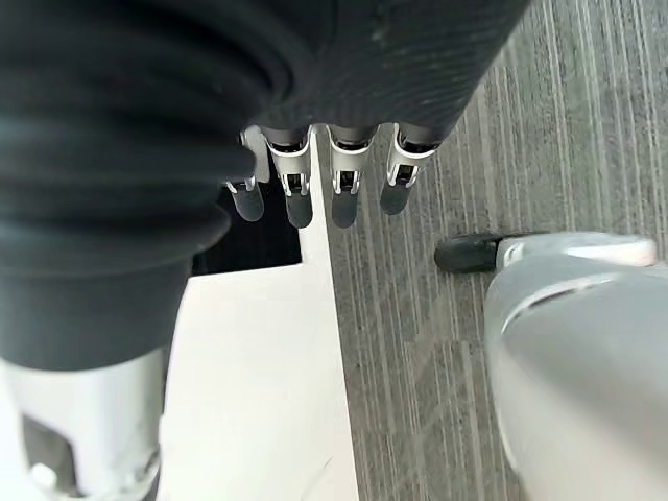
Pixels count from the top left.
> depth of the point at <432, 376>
Depth: 64.0 centimetres.
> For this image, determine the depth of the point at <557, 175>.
The camera is 53.2 centimetres from the point at <557, 175>.
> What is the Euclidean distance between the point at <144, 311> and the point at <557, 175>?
Just about 63.9 centimetres.
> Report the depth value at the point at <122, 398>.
Maybe 9.2 centimetres.
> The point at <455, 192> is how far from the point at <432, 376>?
Around 34.9 centimetres, point to point.
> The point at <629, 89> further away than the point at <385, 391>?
no
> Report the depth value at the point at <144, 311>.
I'd estimate 8.5 centimetres.
